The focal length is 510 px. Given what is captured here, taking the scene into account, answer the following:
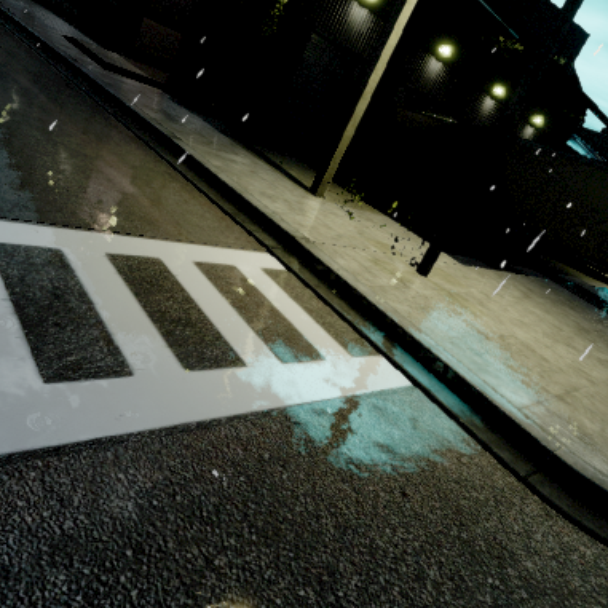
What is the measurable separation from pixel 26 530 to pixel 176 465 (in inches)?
35.5

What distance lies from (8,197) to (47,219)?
0.52 meters

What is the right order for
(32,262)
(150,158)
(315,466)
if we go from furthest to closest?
1. (150,158)
2. (32,262)
3. (315,466)

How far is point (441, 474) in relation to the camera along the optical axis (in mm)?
4454

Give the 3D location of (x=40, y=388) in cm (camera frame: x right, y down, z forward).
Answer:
(-166, 51, 330)

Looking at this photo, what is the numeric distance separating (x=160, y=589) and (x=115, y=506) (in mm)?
494

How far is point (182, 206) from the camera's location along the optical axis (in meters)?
7.46

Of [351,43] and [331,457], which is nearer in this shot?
[331,457]

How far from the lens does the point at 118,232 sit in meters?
5.74

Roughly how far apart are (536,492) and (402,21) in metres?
8.76

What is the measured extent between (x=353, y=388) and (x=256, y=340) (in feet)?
3.43

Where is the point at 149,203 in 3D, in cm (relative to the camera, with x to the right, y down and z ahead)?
(-215, -142, 696)

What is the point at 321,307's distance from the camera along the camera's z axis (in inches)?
254

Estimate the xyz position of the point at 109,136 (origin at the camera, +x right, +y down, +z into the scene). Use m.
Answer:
(-3.59, -3.11, 9.08)

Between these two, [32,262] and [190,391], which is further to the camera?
[32,262]

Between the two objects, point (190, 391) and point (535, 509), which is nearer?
point (190, 391)

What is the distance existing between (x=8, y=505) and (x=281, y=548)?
4.77 ft

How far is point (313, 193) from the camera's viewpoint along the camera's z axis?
1104 centimetres

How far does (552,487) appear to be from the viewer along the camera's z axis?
16.2 ft

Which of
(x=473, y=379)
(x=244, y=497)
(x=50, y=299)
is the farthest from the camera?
(x=473, y=379)

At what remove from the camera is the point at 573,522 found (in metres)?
4.69

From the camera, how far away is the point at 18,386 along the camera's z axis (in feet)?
10.6

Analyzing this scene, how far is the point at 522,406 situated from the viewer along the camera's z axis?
5.80 metres
